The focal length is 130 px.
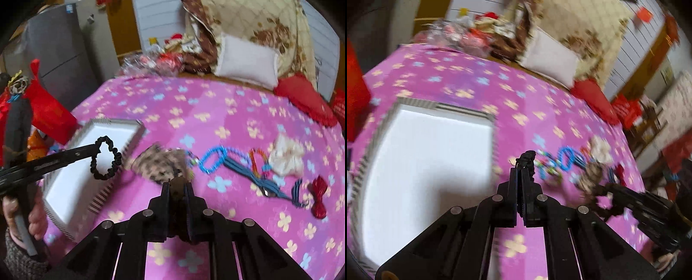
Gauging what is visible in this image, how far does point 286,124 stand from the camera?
33.0 cm

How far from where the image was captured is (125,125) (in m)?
0.373

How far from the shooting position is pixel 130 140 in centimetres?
30.4

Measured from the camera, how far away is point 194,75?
759 millimetres

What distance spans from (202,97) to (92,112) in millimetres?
469

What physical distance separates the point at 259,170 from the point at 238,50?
0.805 meters

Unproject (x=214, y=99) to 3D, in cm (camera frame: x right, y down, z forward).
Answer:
(15.3, -15.0, 45.3)

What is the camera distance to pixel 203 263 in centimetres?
13.5

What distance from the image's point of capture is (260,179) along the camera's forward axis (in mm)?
214

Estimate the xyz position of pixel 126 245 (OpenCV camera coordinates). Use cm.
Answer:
(-2.2, 4.9, 4.6)

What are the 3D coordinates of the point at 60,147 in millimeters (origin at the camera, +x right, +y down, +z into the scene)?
(-429, 15, 380)

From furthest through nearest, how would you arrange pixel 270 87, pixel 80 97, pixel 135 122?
pixel 80 97
pixel 270 87
pixel 135 122

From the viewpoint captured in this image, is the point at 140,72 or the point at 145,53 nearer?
the point at 140,72

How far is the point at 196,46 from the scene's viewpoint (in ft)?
2.397

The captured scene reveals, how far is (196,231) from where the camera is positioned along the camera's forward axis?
0.196 feet

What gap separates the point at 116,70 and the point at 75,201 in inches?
59.47

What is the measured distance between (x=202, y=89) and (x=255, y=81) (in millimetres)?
402

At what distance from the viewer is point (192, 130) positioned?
34.4 centimetres

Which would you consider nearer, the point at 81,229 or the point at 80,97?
the point at 81,229

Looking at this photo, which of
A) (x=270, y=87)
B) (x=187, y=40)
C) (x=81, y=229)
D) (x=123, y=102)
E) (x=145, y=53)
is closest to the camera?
(x=81, y=229)

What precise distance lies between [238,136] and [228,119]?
0.070 metres

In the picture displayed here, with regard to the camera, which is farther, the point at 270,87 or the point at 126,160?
the point at 270,87

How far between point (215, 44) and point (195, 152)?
0.841 m
